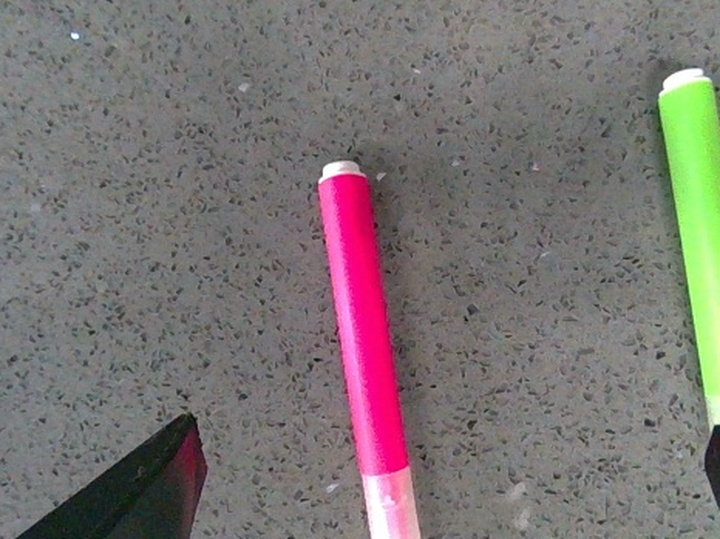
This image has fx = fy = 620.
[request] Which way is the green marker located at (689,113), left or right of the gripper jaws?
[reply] Going by the photo, right.
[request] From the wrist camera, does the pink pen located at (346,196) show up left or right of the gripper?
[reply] Left!
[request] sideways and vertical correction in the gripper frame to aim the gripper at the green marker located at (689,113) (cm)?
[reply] Move 7.7 centimeters right and 2.8 centimeters up.
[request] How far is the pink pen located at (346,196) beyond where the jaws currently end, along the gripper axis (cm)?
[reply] 10.0 centimeters from the fingertips.
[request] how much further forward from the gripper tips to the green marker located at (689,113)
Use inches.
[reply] Still 4.0 inches.
